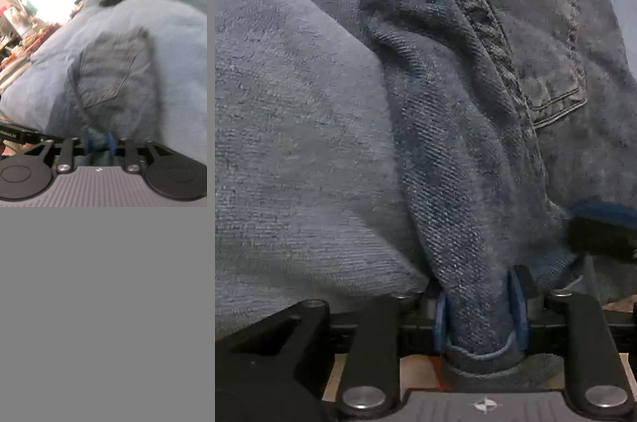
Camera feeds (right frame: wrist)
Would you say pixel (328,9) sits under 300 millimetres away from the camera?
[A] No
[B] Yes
B
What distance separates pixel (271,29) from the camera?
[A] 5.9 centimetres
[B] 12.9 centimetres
B
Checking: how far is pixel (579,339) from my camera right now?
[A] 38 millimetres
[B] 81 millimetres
B
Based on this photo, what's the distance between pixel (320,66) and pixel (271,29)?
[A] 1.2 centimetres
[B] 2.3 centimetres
B
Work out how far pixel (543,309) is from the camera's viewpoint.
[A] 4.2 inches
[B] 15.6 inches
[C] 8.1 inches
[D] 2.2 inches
A
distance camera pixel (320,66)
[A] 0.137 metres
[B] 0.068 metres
A
